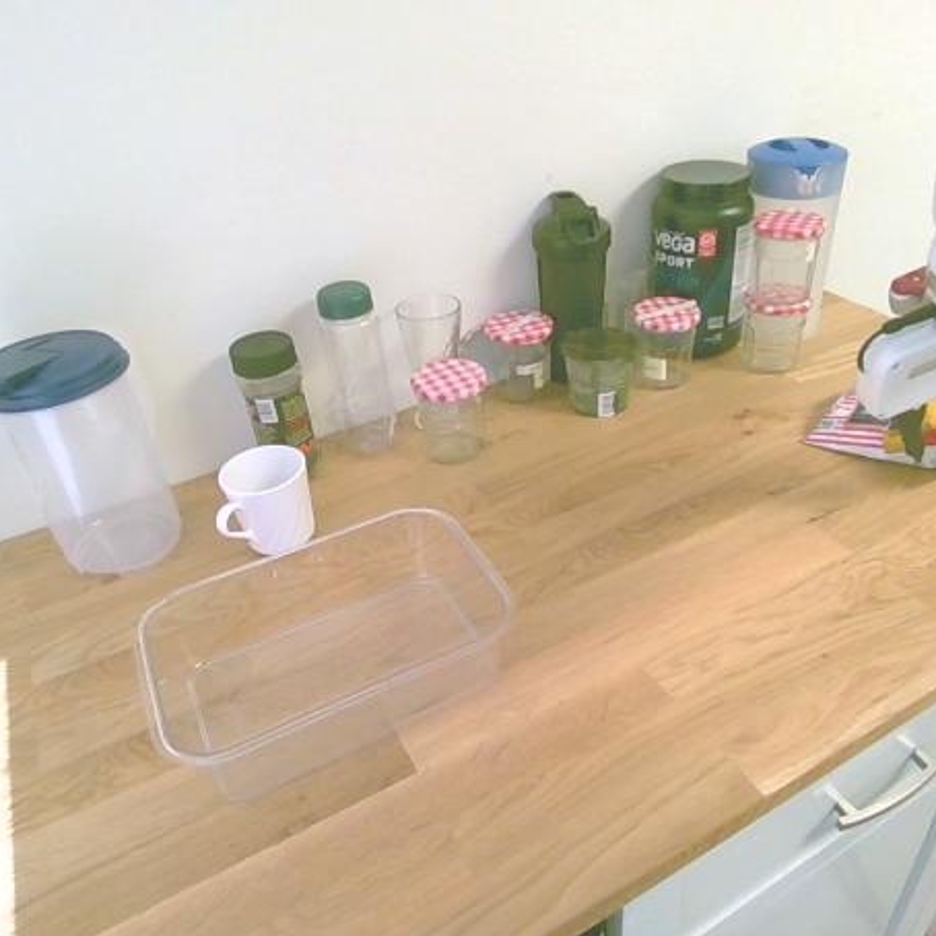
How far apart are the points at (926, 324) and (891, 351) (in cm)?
3.5
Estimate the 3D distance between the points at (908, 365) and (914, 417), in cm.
7.9
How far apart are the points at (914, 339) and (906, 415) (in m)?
0.09
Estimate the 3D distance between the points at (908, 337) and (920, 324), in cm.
1.3
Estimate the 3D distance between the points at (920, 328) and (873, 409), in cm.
7.4
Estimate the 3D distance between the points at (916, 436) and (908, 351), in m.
0.12
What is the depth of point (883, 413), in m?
0.69
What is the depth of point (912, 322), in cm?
64.1
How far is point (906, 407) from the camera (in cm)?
69.5
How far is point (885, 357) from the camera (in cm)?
65.1
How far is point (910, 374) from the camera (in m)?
0.67
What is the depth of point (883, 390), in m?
0.67
